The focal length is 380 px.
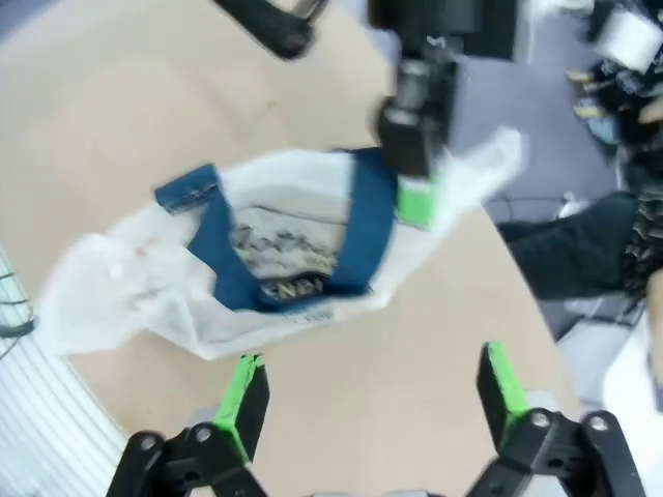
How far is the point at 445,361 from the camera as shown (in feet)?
1.740

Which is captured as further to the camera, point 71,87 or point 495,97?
point 495,97

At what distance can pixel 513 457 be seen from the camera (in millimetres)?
70

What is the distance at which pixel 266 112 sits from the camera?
46.2 cm

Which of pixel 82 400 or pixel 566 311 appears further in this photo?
pixel 566 311

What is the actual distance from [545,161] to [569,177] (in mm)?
236

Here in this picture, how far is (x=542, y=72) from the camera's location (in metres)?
1.884

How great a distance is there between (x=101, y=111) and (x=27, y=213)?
164 mm

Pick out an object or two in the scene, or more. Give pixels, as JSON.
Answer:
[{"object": "bag", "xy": [260, 254]}]

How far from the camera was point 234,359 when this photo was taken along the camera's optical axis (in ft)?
1.457

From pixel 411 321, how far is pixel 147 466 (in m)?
0.468

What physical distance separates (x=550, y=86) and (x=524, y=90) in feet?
0.957

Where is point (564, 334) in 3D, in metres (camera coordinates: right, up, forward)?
(1.272, -0.435, 1.767)

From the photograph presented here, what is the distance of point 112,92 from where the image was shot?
1.318ft

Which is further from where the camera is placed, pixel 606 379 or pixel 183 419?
pixel 606 379

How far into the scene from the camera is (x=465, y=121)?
164.8cm

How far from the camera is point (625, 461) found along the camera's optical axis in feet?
0.195

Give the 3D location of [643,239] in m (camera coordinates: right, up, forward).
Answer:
(0.628, 0.032, 0.572)
